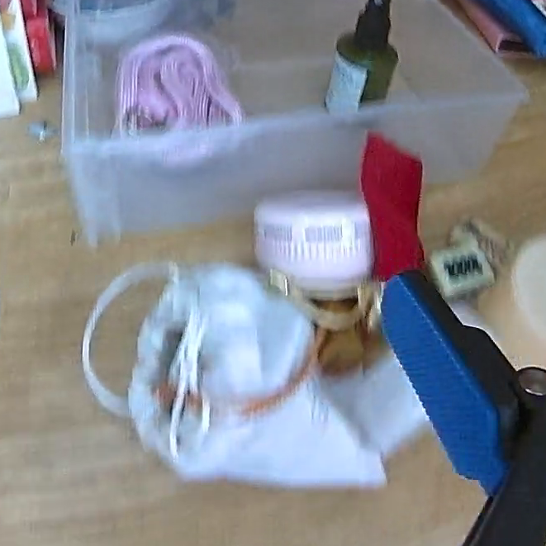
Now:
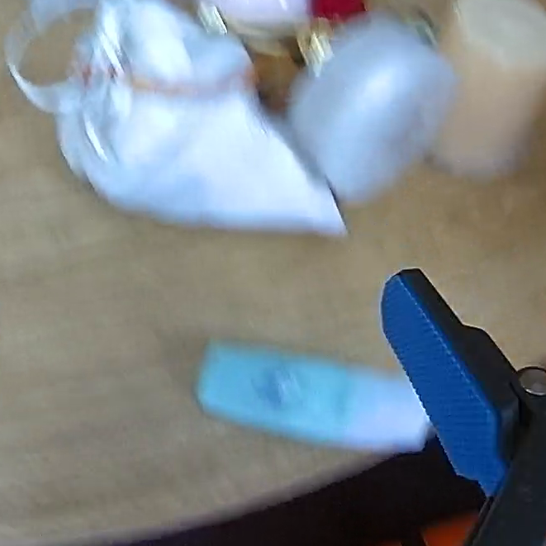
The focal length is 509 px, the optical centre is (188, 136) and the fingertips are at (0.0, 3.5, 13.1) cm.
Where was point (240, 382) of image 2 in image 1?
out of view
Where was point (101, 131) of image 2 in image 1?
[178, 438]
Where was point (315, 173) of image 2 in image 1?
[366, 441]
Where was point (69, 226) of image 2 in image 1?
[139, 478]
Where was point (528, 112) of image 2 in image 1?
out of view
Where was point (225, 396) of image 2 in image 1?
out of view
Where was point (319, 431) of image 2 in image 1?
out of view
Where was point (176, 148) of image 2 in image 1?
[246, 442]
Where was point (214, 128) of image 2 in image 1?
[280, 422]
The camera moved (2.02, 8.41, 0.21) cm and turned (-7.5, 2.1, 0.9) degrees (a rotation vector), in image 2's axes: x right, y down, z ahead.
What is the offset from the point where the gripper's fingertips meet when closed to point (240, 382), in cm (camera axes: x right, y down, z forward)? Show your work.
Same point in image 1: out of view, so can't triangulate
Depth: about 14.6 cm
Right of the camera: about 1.6 cm
Down from the camera: about 7.7 cm
From the fingertips = (right, down, depth) - fingertips = (1.6, 7.7, 14.6) - (0.0, 3.5, 13.1) = (1.6, 4.2, 1.5) cm
If I closed now, would that point be between the fingertips? no
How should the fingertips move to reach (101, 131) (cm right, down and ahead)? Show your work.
Same point in image 1: (178, 438)
Lens distortion: too large to triangulate
Depth: about 16.1 cm
Right of the camera = (x - centre x) * depth / focal length = (101 - 188) * 16.1 / 509 = -2.8 cm
Down from the camera = (y - centre y) * depth / focal length = (131 - 136) * 16.1 / 509 = -0.2 cm
From the fingertips = (right, down, depth) - fingertips = (-2.8, -0.2, 16.1) - (0.0, 3.5, 13.1) = (-2.8, -3.7, 3.0) cm
If I closed now, would that point be between the fingertips? no
